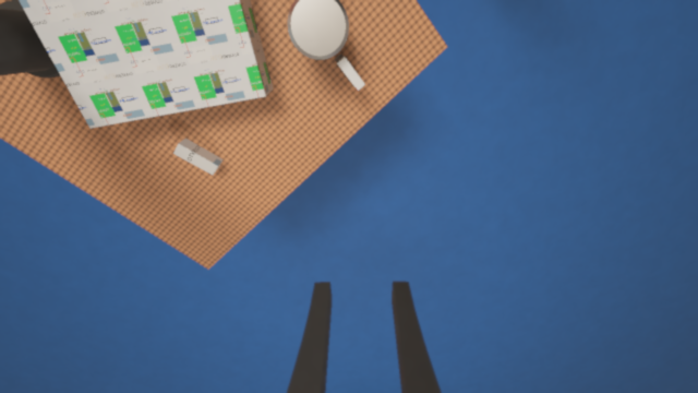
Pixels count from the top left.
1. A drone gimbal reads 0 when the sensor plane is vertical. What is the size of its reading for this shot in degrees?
63 degrees
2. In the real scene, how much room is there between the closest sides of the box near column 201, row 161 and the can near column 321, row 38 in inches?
9 in
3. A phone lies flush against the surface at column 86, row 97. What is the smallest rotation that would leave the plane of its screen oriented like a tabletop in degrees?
0 degrees
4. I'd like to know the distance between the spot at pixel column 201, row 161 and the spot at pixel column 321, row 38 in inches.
11 in
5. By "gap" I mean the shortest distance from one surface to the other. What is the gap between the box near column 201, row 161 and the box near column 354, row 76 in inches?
9 in
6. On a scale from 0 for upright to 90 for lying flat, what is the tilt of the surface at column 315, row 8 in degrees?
90 degrees
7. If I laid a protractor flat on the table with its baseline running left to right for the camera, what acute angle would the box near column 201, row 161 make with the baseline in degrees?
36 degrees
